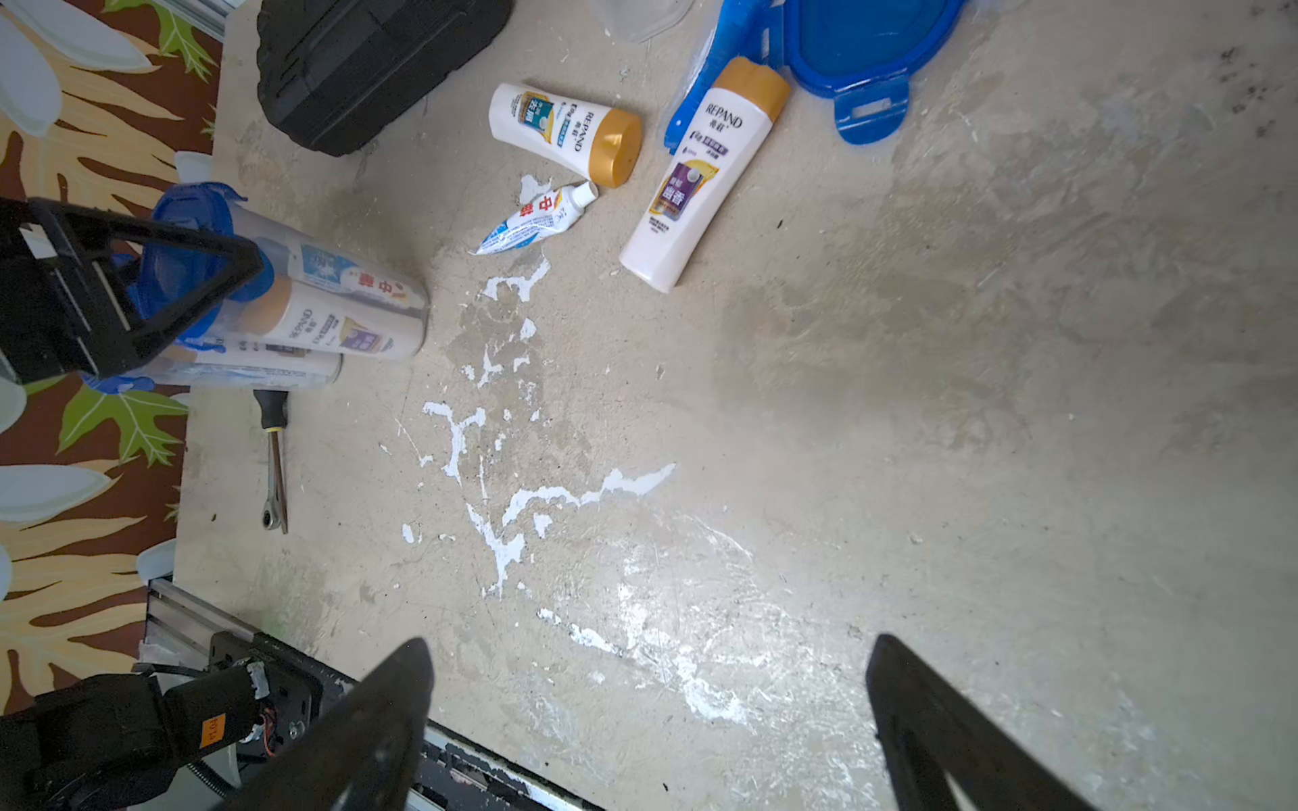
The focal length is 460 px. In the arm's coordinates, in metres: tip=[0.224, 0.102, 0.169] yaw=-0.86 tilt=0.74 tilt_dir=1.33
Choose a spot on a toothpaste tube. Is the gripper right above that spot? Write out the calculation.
Toothpaste tube: pixel (551, 212)
Spot straight below the gripper: (793, 543)
Error right in the picture: about -0.150 m
Error up in the picture: about 0.197 m
Picture right, in the arm's axes = (cos(yaw), sin(yaw)) = (cos(-0.86), sin(-0.86)) = (0.652, -0.758)
Picture up, in the arm's axes = (-sin(yaw), cos(yaw)) = (0.758, 0.652)
Move = error right * picture right + error up * picture up = -0.150 * (0.652, -0.758) + 0.197 * (0.758, 0.652) = (0.052, 0.242) m
Goal = tip + move = (0.224, 0.102) + (0.052, 0.242) = (0.276, 0.344) m
Distance to move = sqrt(0.052^2 + 0.242^2) = 0.248 m
Lined up (within 0.02 m)? 0.248 >= 0.02, so no
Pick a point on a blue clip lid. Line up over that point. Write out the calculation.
Blue clip lid: pixel (196, 204)
Spot straight below the gripper: (793, 543)
Error right in the picture: about -0.294 m
Error up in the picture: about 0.172 m
Picture right, in the arm's axes = (cos(yaw), sin(yaw)) = (cos(-0.86), sin(-0.86)) = (0.652, -0.758)
Picture up, in the arm's axes = (-sin(yaw), cos(yaw)) = (0.758, 0.652)
Move = error right * picture right + error up * picture up = -0.294 * (0.652, -0.758) + 0.172 * (0.758, 0.652) = (-0.061, 0.335) m
Goal = tip + move = (0.224, 0.102) + (-0.061, 0.335) = (0.163, 0.437) m
Distance to move = sqrt((-0.061)^2 + 0.335^2) = 0.341 m
Already lined up (within 0.02 m)? 0.341 >= 0.02, so no
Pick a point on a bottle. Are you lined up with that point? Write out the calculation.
Bottle: pixel (746, 99)
Spot straight below the gripper: (793, 543)
Error right in the picture: about -0.012 m
Error up in the picture: about 0.216 m
Picture right, in the arm's axes = (cos(yaw), sin(yaw)) = (cos(-0.86), sin(-0.86)) = (0.652, -0.758)
Picture up, in the arm's axes = (-sin(yaw), cos(yaw)) = (0.758, 0.652)
Move = error right * picture right + error up * picture up = -0.012 * (0.652, -0.758) + 0.216 * (0.758, 0.652) = (0.156, 0.150) m
Goal = tip + move = (0.224, 0.102) + (0.156, 0.150) = (0.380, 0.252) m
Distance to move = sqrt(0.156^2 + 0.150^2) = 0.216 m
Lined up (within 0.02 m)? 0.216 >= 0.02, so no
